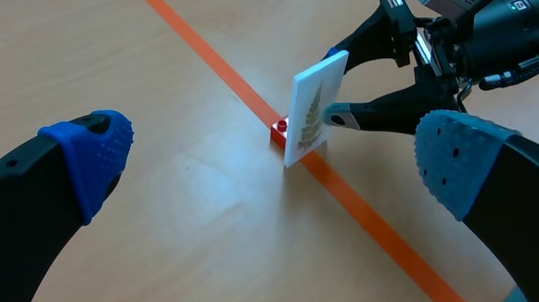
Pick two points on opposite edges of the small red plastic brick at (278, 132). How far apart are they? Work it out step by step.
Physical size ≈ 2.5 cm
Opposite edges: (277, 144), (280, 119)
Size in the image = sqrt((280 - 277)^2 + (144 - 119)^2) = 25 px
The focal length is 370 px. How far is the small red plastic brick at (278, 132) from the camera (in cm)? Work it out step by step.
Depth = focal length * physical size / size in the image = 370 * 2.5 / 25 = 37.0 cm
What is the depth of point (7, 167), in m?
0.074
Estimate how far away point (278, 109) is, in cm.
38.8
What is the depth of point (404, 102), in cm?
26.6
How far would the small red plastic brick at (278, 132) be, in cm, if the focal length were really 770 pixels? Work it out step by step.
Depth = focal length * physical size / size in the image = 770 * 2.5 / 25 = 77.0 cm
